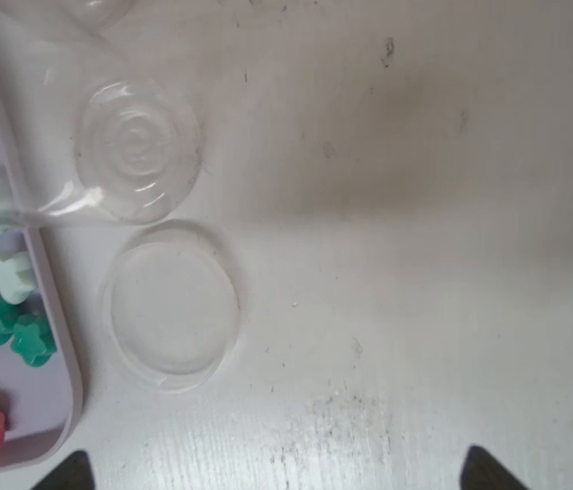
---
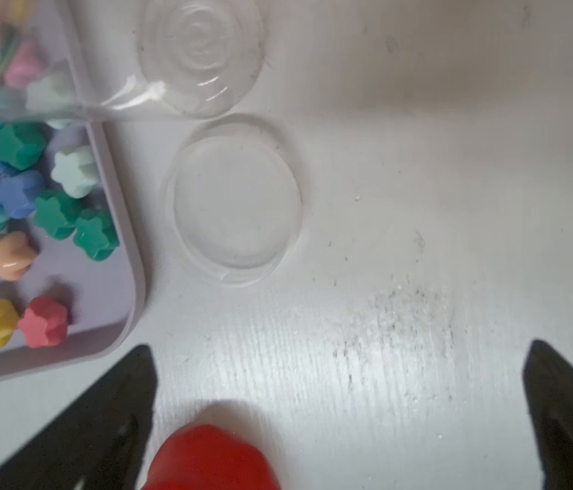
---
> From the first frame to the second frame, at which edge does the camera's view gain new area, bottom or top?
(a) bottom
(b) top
(a) bottom
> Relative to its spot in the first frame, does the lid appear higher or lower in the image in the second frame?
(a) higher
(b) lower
(a) higher
